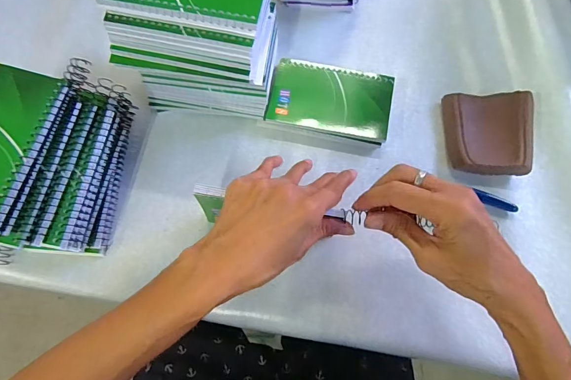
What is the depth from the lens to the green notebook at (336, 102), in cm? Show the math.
Edge pixels: (271, 85), (391, 110)
Real span across the view ≈ 13.6 cm
Apparent span = √((391 - 271)² + (110 - 85)²) = 123 px
Focal length ≈ 370 px
Depth = focal length · real span / apparent span = 370 · 13.6 / 123 = 40.9 cm
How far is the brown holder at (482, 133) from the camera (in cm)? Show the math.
Edge pixels: (443, 132), (534, 132)
Real span across the view ≈ 9.6 cm
Apparent span = 534 - 443 = 91 px
Depth = focal length · real span / apparent span = 370 · 9.6 / 91 = 39.0 cm
